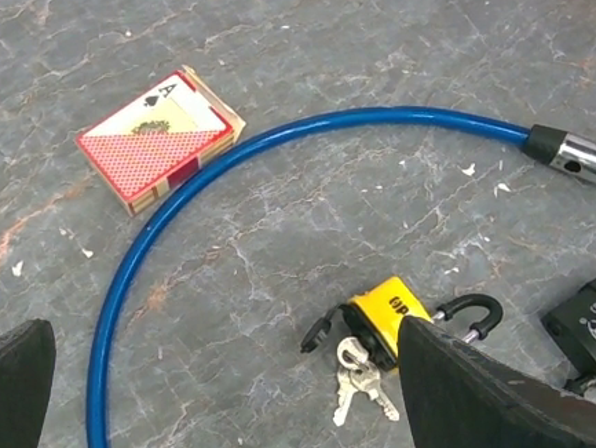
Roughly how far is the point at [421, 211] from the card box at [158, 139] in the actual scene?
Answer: 18.5cm
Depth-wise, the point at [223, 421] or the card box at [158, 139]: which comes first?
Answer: the point at [223, 421]
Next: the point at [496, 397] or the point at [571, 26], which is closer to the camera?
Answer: the point at [496, 397]
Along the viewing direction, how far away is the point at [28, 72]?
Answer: 44.3cm
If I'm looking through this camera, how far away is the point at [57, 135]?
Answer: 42.1cm
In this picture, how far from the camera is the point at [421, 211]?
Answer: 41.5cm
